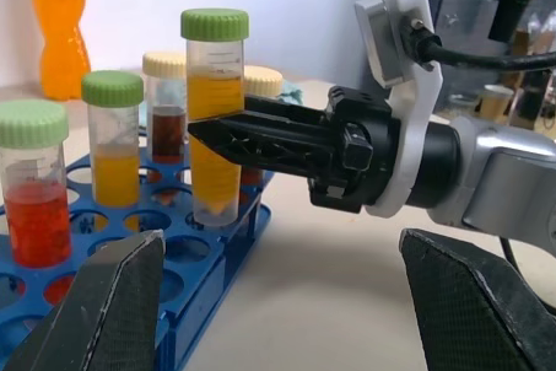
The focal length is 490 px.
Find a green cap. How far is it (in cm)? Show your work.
Location: (113, 90)
Endpoints: (82, 89), (142, 89)
Size in pixels = 142 - 82 = 60 px
True size: about 3.2 cm
Depth = focal length * true size / size in pixels = 490 * 3.2 / 60 = 26.1 cm
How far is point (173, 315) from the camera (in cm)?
21.4
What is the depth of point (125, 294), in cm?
7.6
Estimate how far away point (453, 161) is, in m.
0.25
